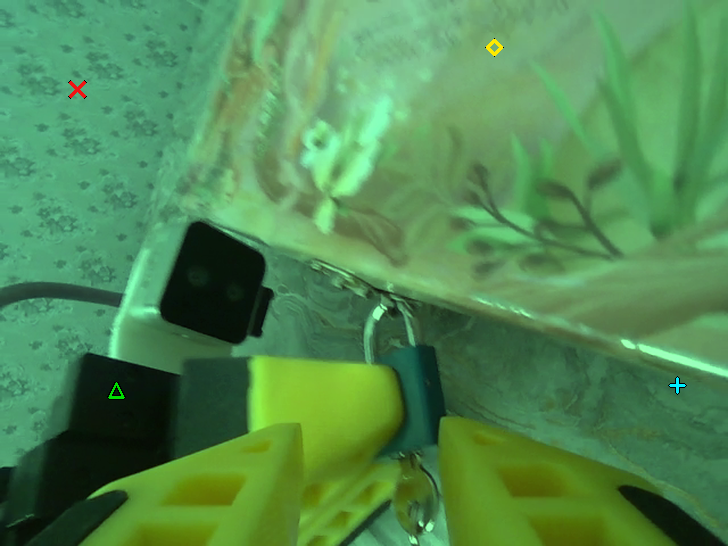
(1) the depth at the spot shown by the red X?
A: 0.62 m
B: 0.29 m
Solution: A
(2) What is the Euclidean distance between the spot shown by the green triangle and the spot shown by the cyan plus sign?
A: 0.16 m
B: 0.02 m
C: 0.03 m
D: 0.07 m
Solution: A
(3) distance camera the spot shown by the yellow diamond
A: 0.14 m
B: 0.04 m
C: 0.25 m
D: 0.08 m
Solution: D
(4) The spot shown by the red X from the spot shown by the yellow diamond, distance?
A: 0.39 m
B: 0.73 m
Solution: B
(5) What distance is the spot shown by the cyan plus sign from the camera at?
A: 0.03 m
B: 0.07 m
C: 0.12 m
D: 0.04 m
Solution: C
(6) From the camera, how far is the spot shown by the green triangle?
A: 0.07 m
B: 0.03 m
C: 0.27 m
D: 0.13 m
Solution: D
